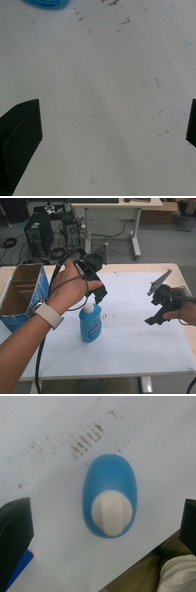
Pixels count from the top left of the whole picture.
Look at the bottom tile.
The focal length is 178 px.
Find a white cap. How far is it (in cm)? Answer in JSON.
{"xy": [112, 513], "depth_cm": 13.4}
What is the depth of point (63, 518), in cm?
33.9
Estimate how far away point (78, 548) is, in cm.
34.6
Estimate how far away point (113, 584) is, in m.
0.483
